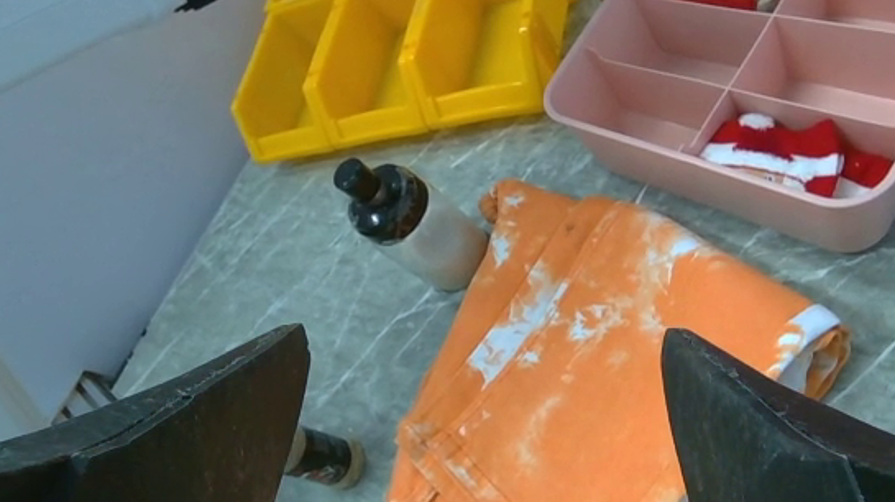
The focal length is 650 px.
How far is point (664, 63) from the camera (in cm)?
51.9
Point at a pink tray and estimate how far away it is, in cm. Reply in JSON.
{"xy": [876, 43], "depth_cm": 38.5}
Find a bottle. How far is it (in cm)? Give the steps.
Location: (398, 212)
Opposite edges: (383, 252), (431, 188)
Span in pixels = sqrt((431 - 383)^2 + (252 - 188)^2) = 80 px
Real span ≈ 5.9 cm
Depth = focal length * real span / span in pixels = 650 * 5.9 / 80 = 47.9 cm
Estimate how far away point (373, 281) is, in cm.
59.1
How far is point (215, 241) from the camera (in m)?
0.746
